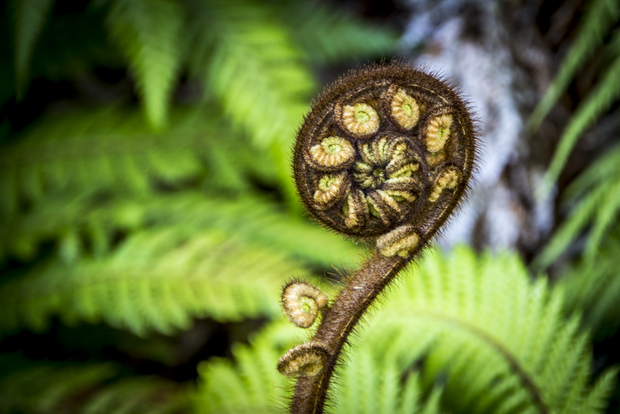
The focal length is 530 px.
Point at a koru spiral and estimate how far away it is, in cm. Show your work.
Location: (386, 156)
Edge pixels: (337, 231), (434, 78)
Apparent span = √((434 − 337)² + (231 − 78)²) = 181 px
Physical span ≈ 6.0 cm
Distance from the camera = focal length × physical span / apparent span = 530 × 6.0 / 181 = 17.6 cm
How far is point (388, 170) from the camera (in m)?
0.176
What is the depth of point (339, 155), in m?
0.177
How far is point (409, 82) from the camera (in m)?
0.177
